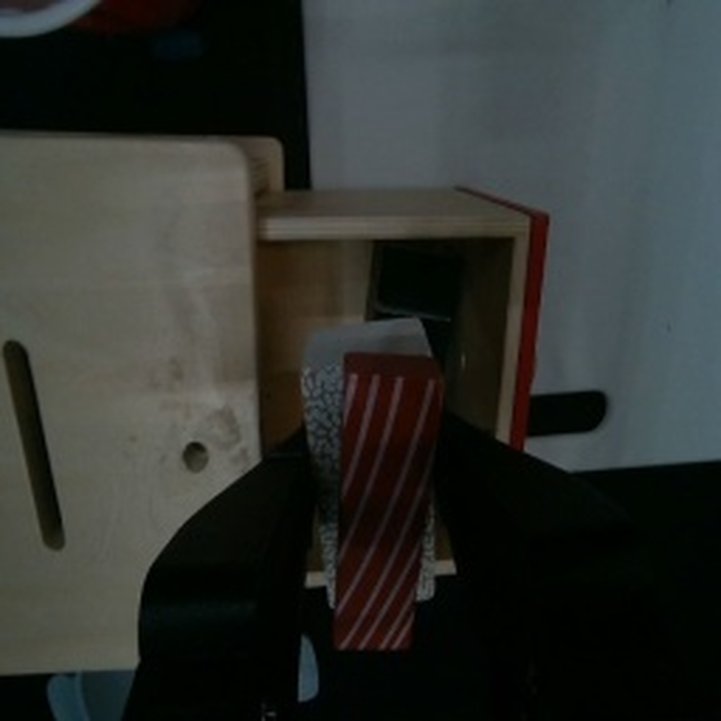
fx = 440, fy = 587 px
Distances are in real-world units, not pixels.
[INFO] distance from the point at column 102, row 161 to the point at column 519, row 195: 211 mm
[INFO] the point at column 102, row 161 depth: 141 mm
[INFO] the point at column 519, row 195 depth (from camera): 256 mm
